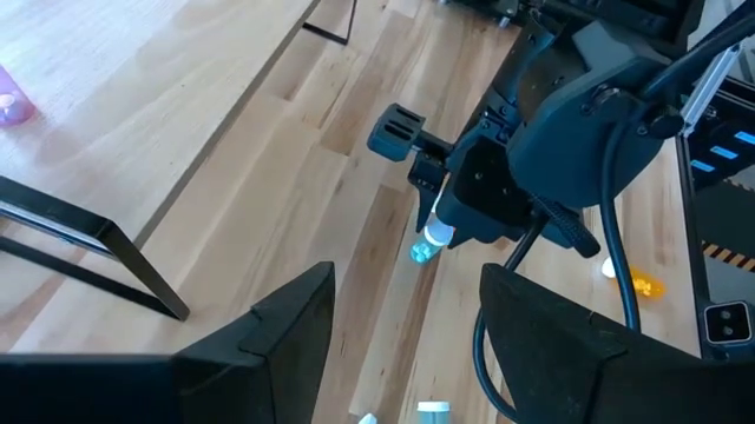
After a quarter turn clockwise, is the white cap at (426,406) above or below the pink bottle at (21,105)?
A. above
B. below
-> B
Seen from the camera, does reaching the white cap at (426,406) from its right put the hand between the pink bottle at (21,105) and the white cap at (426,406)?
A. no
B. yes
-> A
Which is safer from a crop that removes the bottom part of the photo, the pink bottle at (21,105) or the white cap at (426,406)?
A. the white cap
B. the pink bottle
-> B
